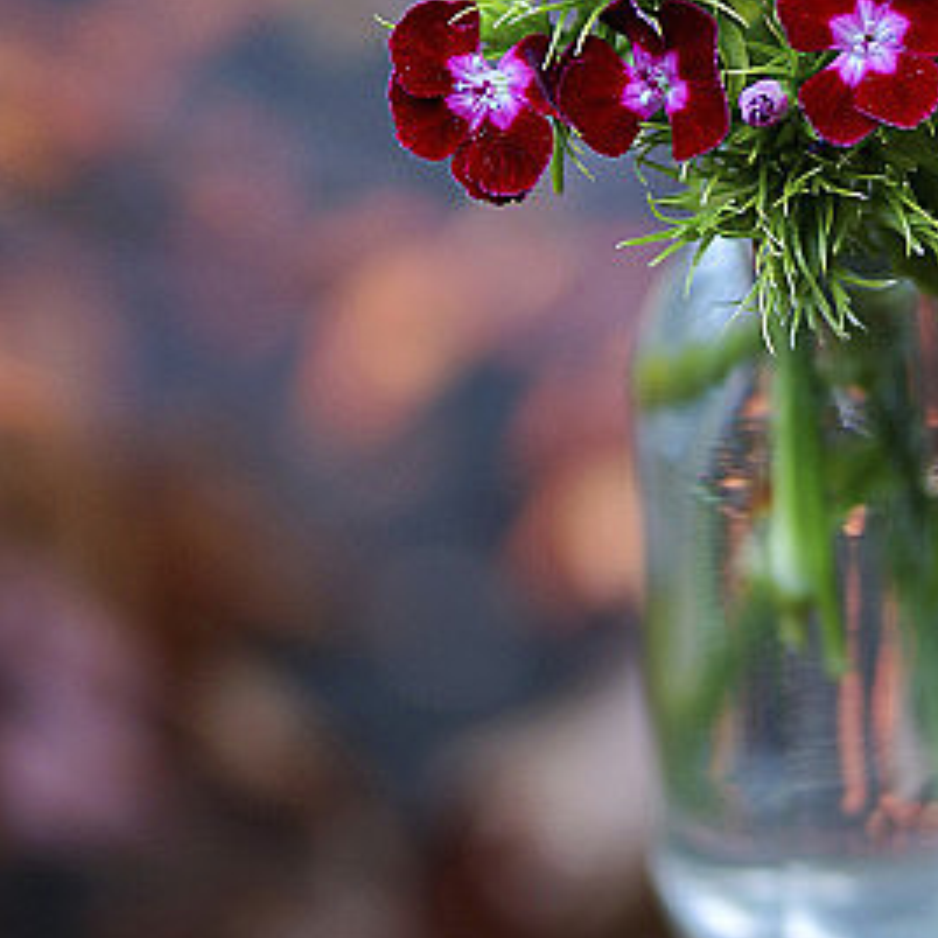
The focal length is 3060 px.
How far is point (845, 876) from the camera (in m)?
0.391
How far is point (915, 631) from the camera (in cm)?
37.5
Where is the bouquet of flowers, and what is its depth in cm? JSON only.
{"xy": [869, 173], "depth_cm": 30.8}
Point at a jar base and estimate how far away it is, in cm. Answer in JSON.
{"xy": [883, 932], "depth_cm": 39.0}
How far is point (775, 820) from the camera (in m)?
0.390
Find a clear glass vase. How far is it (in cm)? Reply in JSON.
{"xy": [866, 663], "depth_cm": 38.1}
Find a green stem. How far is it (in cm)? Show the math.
Position in the image: (803, 505)
Opposite edges: (796, 337), (831, 673)
Span in the image = √((831 - 796)² + (673 - 337)²) = 338 px
Actual span ≈ 4.0 cm
Depth = focal length × actual span / span in the image = 3060 × 4.0 / 338 = 36.2 cm
